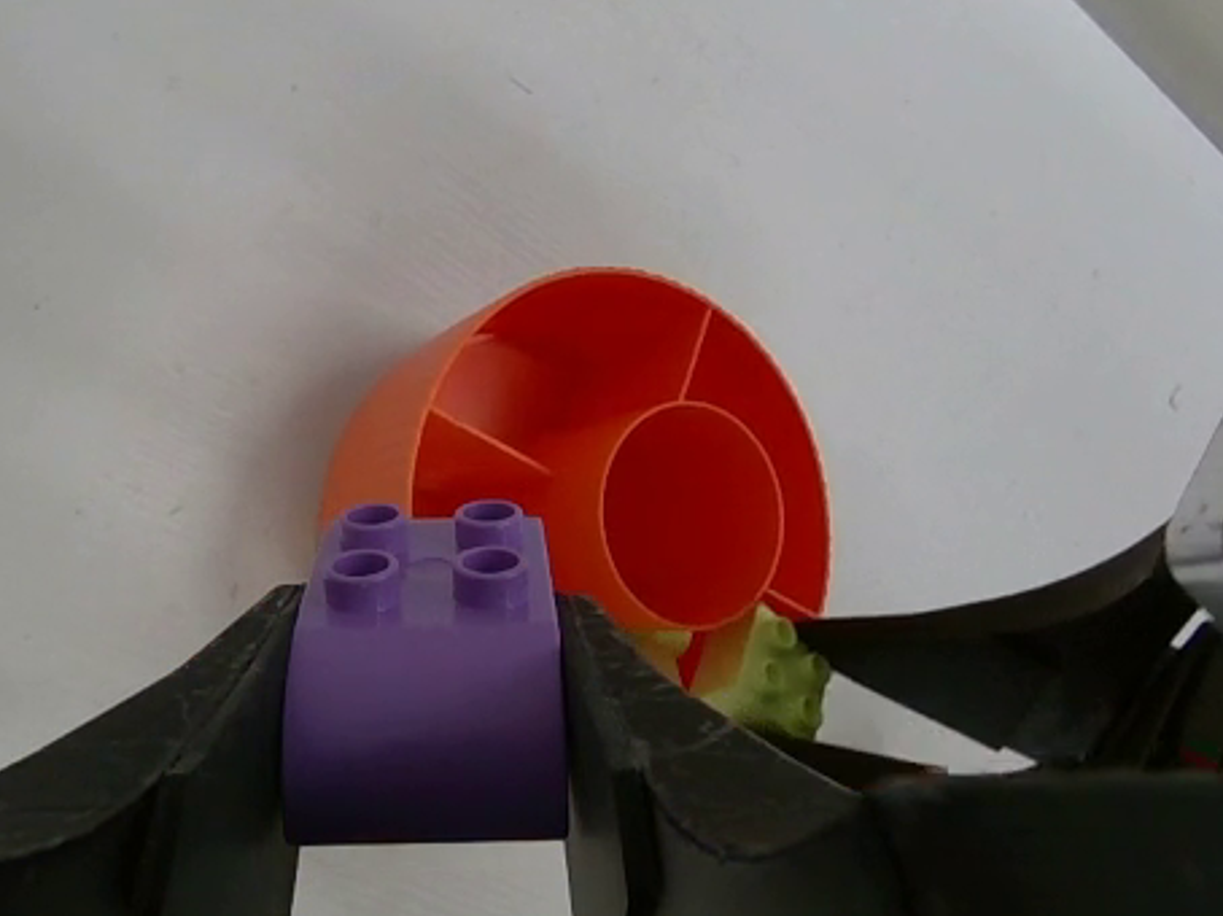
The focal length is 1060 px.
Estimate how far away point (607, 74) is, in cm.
43.0
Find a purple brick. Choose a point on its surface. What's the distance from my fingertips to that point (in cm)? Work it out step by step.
Where the fingertips would meet: pixel (429, 612), depth ≈ 14.9 cm
Purple brick: pixel (424, 704), depth ≈ 11.8 cm
Forward = object depth - fingertip depth = 11.8 - 14.9 = -3.1 cm
Right of the fingertips ≈ 0.1 cm
Down from the fingertips ≈ 0.7 cm
Straight-line distance = √(forward² + right² + down²) = √((-3.1)² + 0.1² + 0.7²) = 3.2 cm
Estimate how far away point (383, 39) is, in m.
0.385
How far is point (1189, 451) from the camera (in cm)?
60.0
